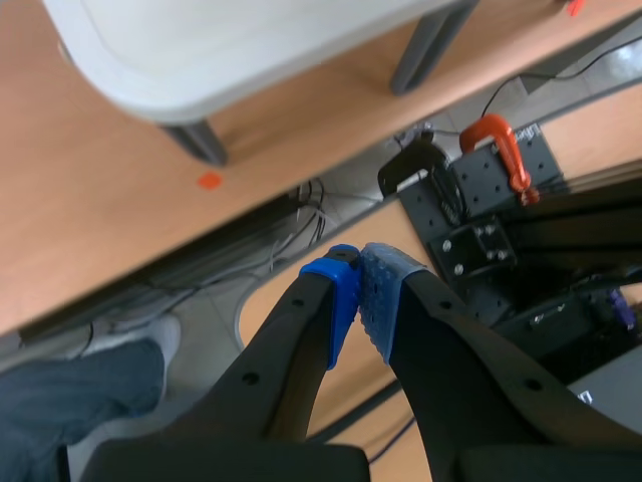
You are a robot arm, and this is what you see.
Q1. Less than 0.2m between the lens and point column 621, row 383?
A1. no

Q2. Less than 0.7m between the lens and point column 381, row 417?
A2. yes

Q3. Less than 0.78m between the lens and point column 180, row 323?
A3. no

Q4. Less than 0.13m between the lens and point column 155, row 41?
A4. no

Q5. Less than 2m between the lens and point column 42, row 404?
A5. yes

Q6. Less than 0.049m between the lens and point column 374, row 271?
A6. no

